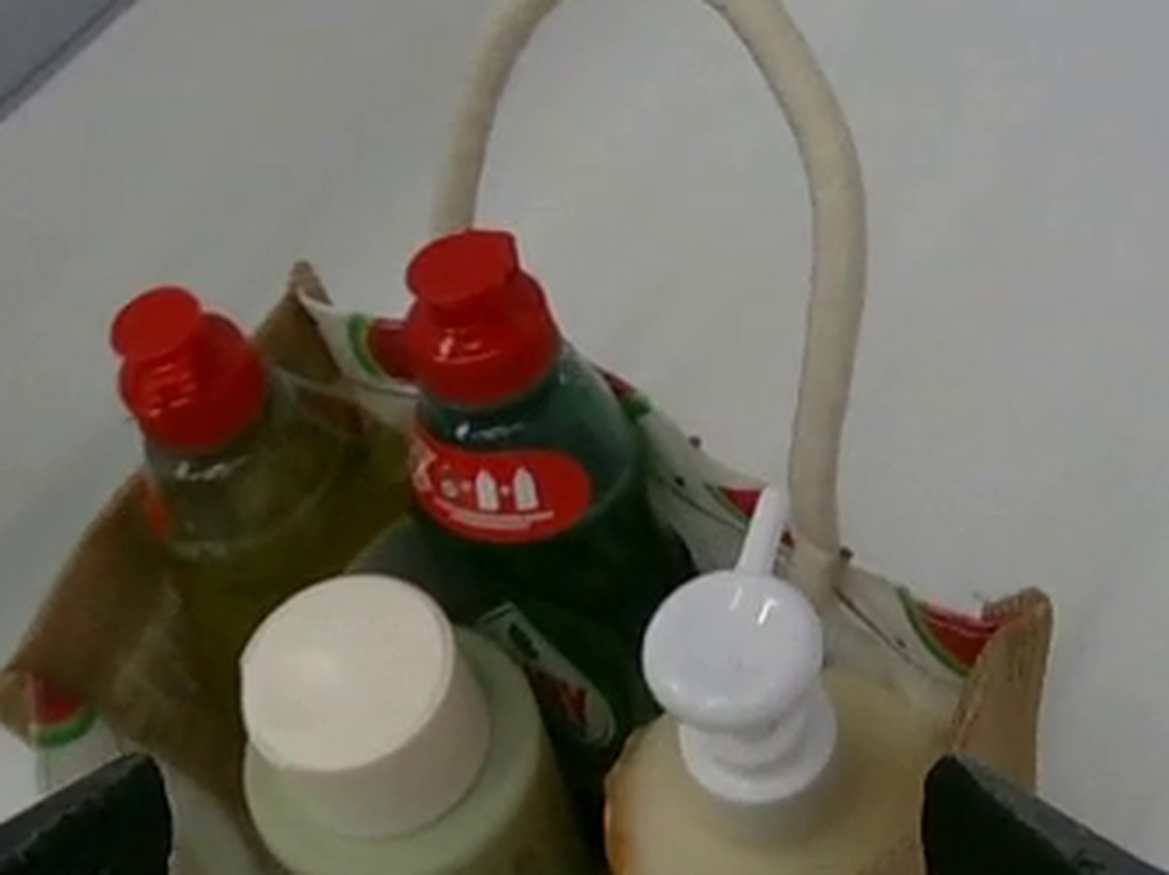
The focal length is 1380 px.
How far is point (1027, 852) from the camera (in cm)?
11.7
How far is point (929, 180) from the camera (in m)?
0.539
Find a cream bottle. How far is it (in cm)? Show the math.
Pixel: (407, 796)
Endpoints: (283, 860), (552, 761)
Apparent span = √((552 - 283)² + (860 - 761)²) = 287 px
True span ≈ 6.3 cm
Distance = focal length · true span / apparent span = 1380 · 6.3 / 287 = 30.3 cm
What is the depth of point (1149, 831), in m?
0.385
